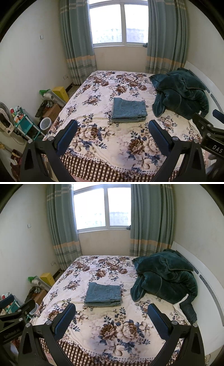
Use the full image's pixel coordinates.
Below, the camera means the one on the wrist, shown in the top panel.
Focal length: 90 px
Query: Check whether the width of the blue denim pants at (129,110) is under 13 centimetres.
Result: no
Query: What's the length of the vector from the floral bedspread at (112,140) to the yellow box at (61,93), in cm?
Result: roughly 143.7 centimetres
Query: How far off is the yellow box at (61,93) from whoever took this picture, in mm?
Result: roughly 1529 millimetres
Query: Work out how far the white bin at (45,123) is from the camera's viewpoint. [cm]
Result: roughly 106.9 centimetres
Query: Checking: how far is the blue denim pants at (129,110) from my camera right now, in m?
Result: roughly 0.755 metres
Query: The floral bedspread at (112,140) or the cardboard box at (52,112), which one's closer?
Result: the floral bedspread
